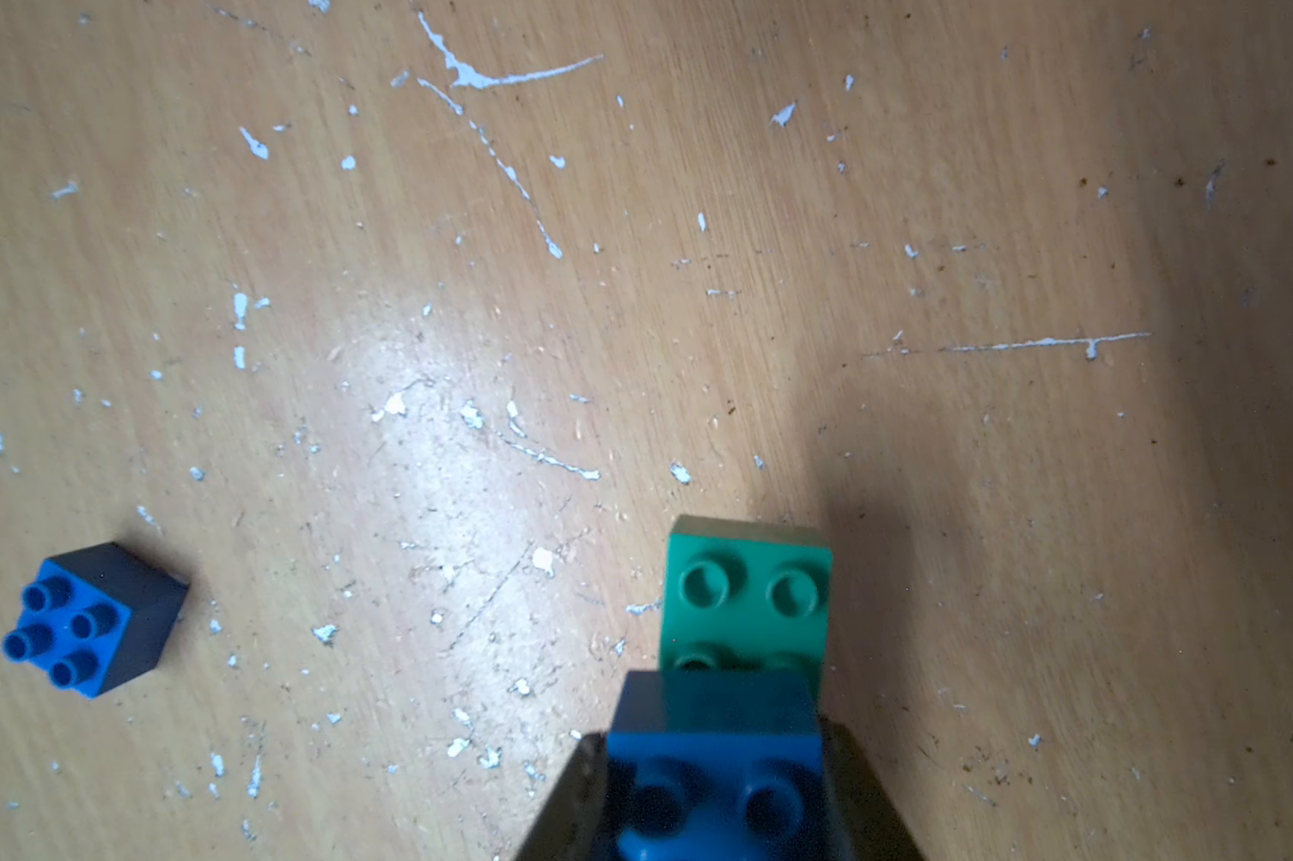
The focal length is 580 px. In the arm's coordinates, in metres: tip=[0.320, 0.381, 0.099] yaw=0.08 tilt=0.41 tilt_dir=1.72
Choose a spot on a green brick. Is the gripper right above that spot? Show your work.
Green brick: at (744, 594)
Going straight down, the gripper lands at: (695, 764)
Gap right in the picture ≈ 0.008 m
Gap up in the picture ≈ 0.022 m
Picture right, in the arm's axes = (cos(yaw), sin(yaw)) = (cos(0.08), sin(0.08)) = (0.997, 0.080)
Picture up, in the arm's axes = (-sin(yaw), cos(yaw)) = (-0.080, 0.997)
Move = gap right × picture right + gap up × picture up = 0.008 × (0.997, 0.080) + 0.022 × (-0.080, 0.997) = (0.006, 0.023) m
Target = tip + move = (0.320, 0.381) + (0.006, 0.023) = (0.326, 0.404) m
Distance to move = √(0.006² + 0.023²) = 0.024 m
Lined up (within 0.02 m)? 0.024 ≥ 0.02, so no
